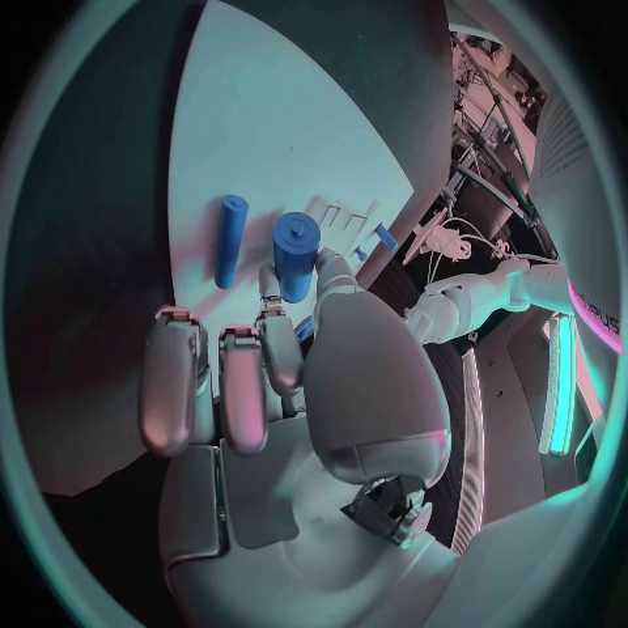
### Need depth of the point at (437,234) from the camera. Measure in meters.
1.355 m

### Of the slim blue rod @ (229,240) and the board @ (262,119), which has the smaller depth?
the board

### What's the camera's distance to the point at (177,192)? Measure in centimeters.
6.1 cm

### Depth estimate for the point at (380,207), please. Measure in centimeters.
22.9 cm

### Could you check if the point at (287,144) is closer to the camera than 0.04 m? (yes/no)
no

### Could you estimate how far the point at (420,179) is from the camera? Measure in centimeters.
27.5 cm

